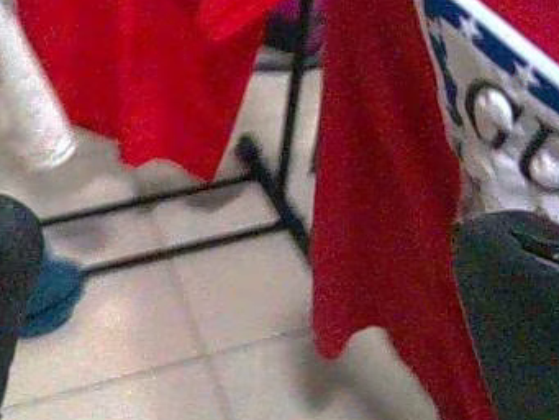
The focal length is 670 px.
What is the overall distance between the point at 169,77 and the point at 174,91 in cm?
2.2

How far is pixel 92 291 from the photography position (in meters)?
1.112

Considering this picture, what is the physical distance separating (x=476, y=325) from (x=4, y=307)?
66mm

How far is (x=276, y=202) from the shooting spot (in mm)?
1269

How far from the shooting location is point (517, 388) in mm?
89

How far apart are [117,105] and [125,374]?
1.342ft

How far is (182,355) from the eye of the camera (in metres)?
1.041

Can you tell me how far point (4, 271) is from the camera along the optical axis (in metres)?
0.081

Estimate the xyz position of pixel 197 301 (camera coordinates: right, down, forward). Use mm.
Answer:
(-140, 152, 1117)

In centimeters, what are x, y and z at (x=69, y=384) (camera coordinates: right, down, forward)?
(-31.9, 26.6, 98.7)

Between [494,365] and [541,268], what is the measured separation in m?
0.018

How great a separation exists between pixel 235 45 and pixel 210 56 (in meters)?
0.040

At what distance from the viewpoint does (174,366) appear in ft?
3.367

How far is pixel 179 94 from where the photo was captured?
3.074 ft

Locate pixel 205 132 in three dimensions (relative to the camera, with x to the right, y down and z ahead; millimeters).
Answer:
(-110, -115, 976)

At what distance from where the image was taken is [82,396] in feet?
3.204

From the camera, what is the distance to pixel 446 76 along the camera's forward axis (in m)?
0.394
